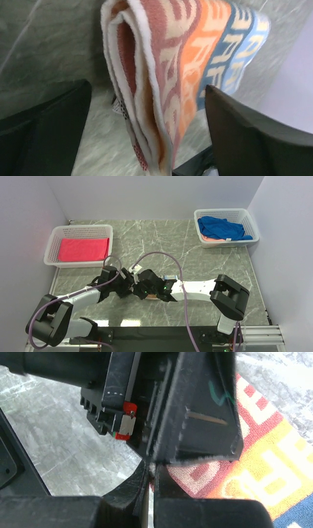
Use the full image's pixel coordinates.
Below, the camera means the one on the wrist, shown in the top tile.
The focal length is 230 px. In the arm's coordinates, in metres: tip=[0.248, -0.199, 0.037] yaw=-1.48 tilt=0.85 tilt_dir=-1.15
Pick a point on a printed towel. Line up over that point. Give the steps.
Printed towel: pixel (168, 77)
Going straight down, the gripper lands at: (145, 88)
Gap right in the picture ≈ 0.007 m
Gap up in the picture ≈ 0.011 m
Picture right, in the arm's axes = (cos(yaw), sin(yaw)) = (cos(-1.48), sin(-1.48)) = (0.091, -0.996)
Picture up, in the arm's axes = (-sin(yaw), cos(yaw)) = (0.996, 0.091)
Move = gap right × picture right + gap up × picture up = 0.007 × (0.091, -0.996) + 0.011 × (0.996, 0.091) = (0.012, -0.006) m
New position = tip + move = (0.248, -0.199) + (0.012, -0.006) = (0.260, -0.205) m
Length of the move = √(0.012² + (-0.006)²) = 0.013 m
Lined up before the move (within 0.02 m)? 0.013 < 0.02, so yes
